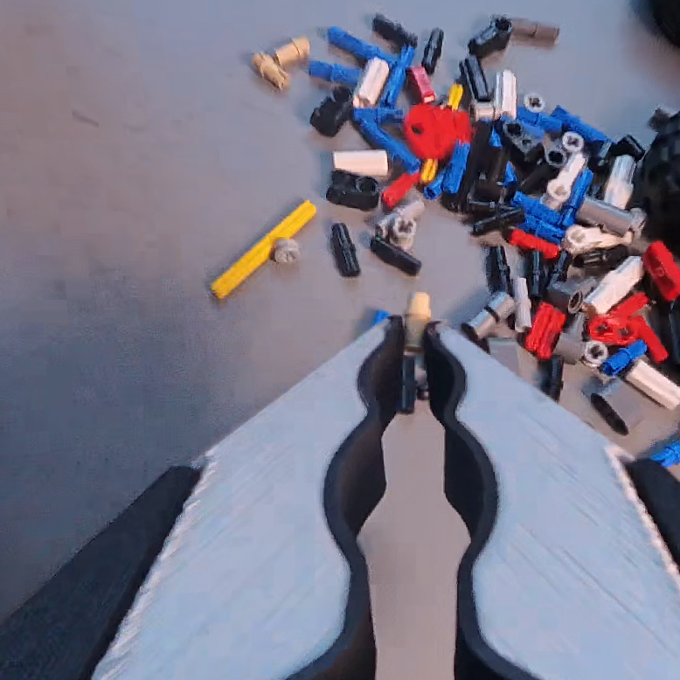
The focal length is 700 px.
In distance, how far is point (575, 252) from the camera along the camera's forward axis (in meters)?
0.209

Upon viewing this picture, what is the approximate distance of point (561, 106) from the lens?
231mm

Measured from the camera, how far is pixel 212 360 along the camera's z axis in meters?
0.195

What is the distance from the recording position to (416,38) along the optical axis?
24.0cm
